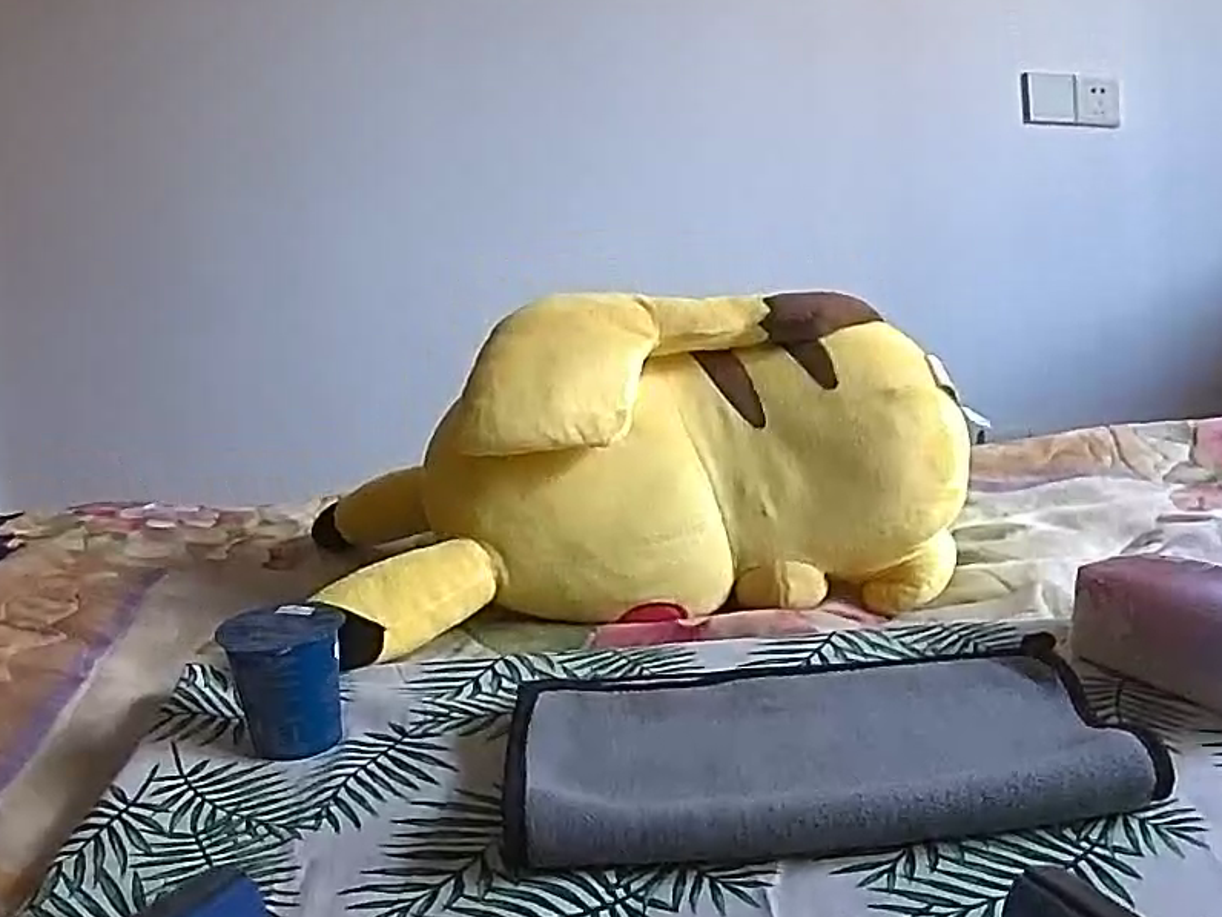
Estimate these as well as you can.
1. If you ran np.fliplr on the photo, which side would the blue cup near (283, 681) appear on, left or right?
Right
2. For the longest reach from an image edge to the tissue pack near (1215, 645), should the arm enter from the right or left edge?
Left
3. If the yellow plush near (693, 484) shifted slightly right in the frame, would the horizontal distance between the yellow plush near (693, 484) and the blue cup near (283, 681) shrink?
No
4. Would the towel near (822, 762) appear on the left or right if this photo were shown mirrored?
Left
